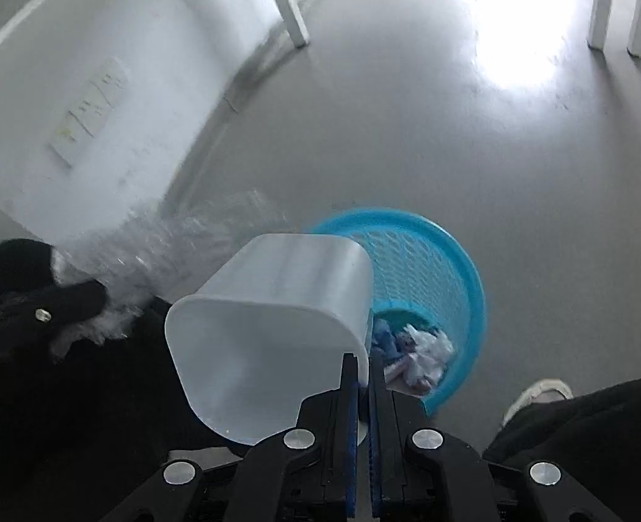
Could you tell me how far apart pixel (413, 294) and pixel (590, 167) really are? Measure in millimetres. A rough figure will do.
523
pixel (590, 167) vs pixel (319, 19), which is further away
pixel (319, 19)
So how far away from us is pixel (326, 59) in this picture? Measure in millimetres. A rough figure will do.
1134
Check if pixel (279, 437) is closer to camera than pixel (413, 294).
yes
